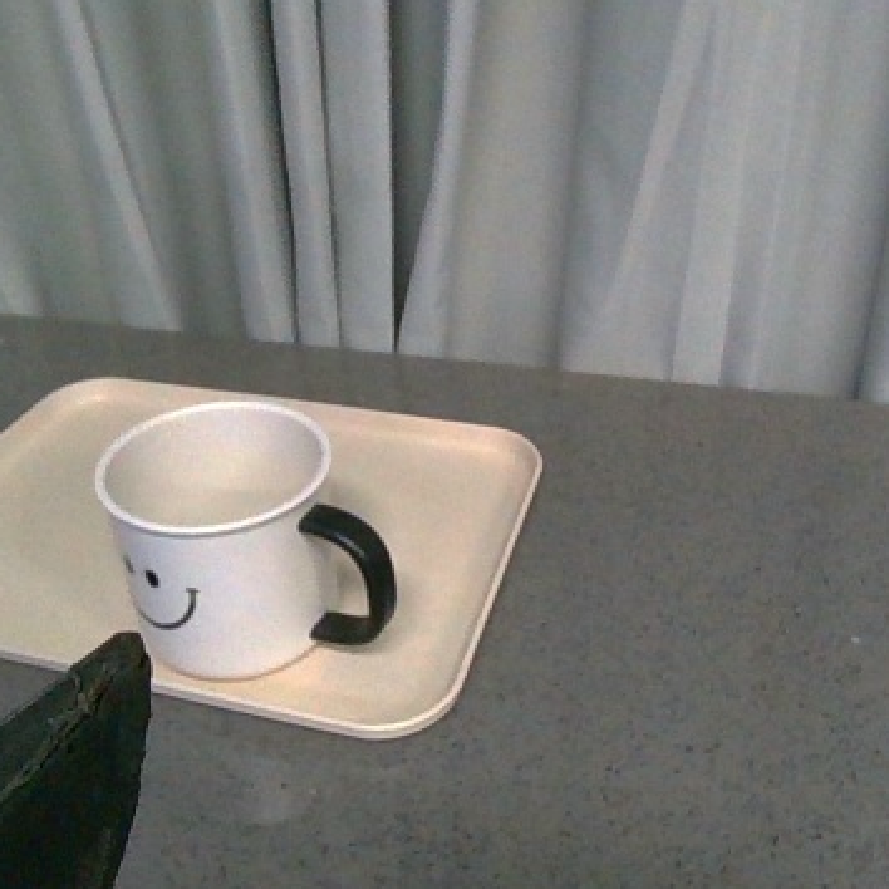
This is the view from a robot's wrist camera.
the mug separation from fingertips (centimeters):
39.1
